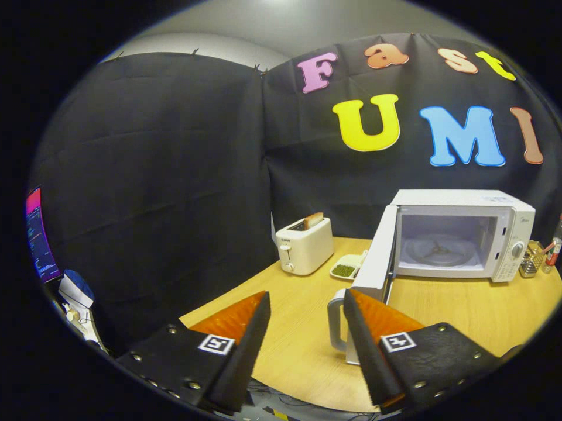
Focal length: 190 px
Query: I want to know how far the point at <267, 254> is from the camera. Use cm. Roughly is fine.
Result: The camera is 109 centimeters from the point at <267, 254>.
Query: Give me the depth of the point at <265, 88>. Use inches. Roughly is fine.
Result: The camera is 39 inches from the point at <265, 88>.
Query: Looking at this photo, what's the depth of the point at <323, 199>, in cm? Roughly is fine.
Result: 95 centimeters.
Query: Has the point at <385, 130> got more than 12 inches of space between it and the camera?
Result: Yes
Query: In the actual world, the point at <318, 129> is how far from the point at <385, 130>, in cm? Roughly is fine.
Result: They're about 34 centimeters apart.
